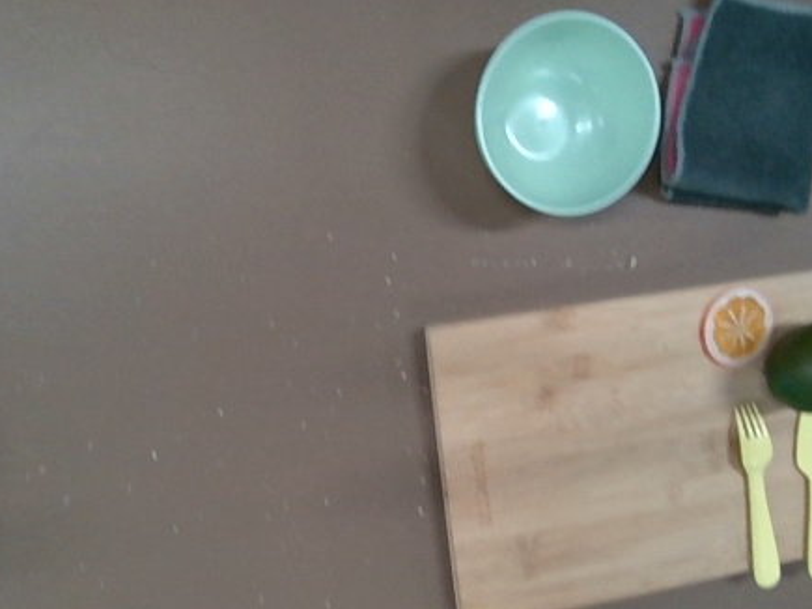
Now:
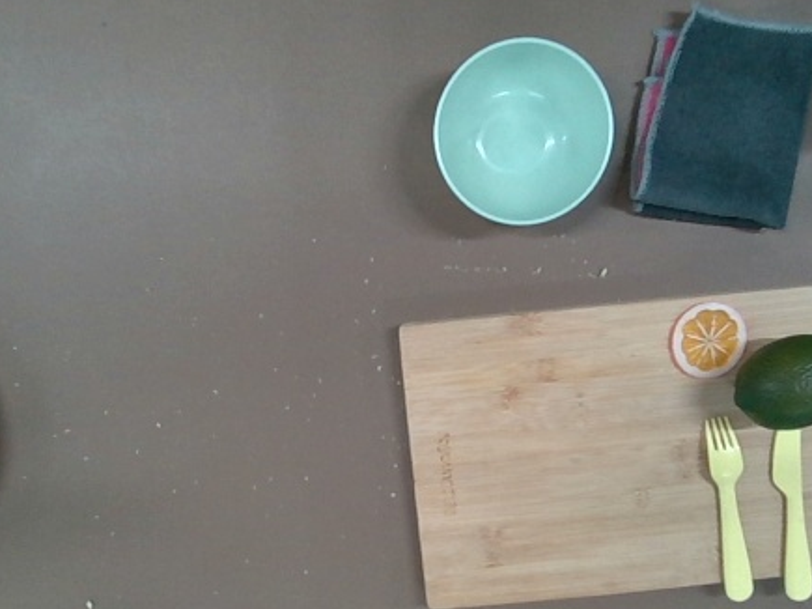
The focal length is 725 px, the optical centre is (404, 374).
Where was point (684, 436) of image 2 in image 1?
[714, 425]
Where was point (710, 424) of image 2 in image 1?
[739, 412]
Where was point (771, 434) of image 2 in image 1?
[796, 417]
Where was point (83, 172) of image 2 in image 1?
[53, 164]
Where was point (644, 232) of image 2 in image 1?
[673, 219]
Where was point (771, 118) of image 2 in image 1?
[794, 101]
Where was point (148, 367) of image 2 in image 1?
[140, 388]
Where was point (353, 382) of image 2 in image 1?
[376, 391]
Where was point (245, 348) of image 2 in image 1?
[254, 361]
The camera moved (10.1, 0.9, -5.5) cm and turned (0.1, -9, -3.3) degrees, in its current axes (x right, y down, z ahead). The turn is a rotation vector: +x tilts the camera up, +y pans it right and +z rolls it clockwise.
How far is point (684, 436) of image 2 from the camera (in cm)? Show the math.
Match in image 1: (714, 425)
Lens distortion: small
Corrected for the turn = (714, 425) rotated by (-0.1, 9, 3.3) degrees = (856, 453)
Shift in x = 856 - 684 = 172 px
Pixels from centre = 856 - 404 = 452 px
Depth = (focal length × move right - pixels from centre × move ahead) / shift = (725 × 10.1 - 452 × (-5.5)) / 172 = (7322.5 - (-2486)) / 172 = 9808.5 / 172 = 57.0 cm
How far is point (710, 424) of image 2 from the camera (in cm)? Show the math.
Match in image 1: (739, 412)
Lens distortion: small
Corrected for the turn = (739, 412) rotated by (-0.1, 9, 3.3) degrees = (886, 441)
Shift in x = 886 - 710 = 176 px
Pixels from centre = 886 - 404 = 482 px
Depth = (focal length × move right - pixels from centre × move ahead) / shift = (725 × 10.1 - 482 × (-5.5)) / 176 = (7322.5 - (-2651)) / 176 = 9973.5 / 176 = 56.7 cm
